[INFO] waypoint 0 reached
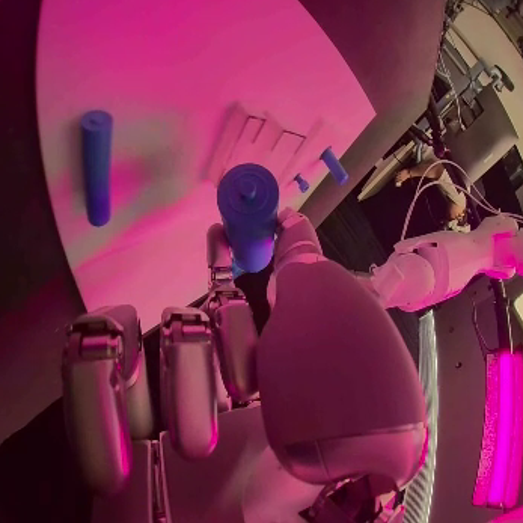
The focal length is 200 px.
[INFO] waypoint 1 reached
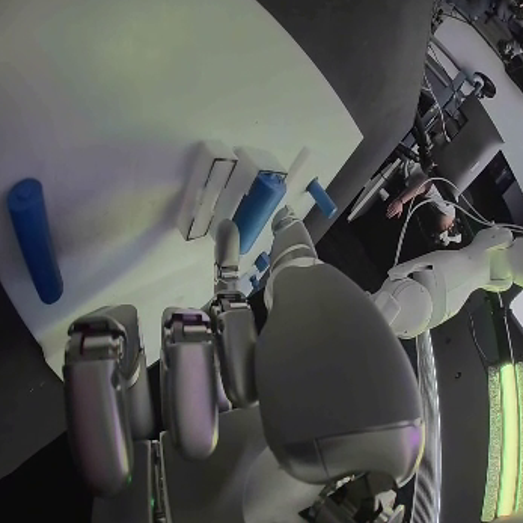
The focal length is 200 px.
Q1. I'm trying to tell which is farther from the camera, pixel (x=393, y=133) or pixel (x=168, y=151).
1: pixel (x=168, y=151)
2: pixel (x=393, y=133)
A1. 2: pixel (x=393, y=133)

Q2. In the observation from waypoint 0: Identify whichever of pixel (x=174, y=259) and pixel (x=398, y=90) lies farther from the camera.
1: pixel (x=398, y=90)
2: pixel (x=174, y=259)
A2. 1: pixel (x=398, y=90)

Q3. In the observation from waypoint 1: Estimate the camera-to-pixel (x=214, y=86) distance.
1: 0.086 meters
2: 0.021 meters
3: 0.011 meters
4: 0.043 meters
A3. 1: 0.086 meters

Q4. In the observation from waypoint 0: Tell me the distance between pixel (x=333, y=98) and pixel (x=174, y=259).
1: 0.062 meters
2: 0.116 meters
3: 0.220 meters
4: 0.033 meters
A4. 3: 0.220 meters

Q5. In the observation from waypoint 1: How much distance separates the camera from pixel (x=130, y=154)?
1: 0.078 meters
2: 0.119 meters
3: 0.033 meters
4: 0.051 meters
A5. 1: 0.078 meters

